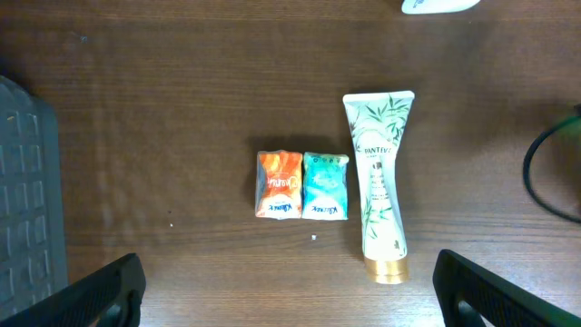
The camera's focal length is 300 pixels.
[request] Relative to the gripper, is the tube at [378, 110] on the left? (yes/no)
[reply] No
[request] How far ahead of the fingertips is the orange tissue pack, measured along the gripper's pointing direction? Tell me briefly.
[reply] About 21.8 cm.
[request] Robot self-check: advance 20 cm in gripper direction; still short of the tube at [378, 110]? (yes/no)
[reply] Yes
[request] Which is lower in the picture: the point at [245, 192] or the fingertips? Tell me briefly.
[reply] The fingertips are lower in the picture.
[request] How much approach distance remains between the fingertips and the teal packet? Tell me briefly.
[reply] Estimated 22.0 cm.
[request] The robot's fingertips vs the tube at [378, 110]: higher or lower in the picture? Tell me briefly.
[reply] In the picture, the robot's fingertips appear lower than the tube at [378, 110].
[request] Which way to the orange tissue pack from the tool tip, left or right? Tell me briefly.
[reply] Looks like left.
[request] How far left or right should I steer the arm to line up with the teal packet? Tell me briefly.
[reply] Approximately 3.7 cm right.
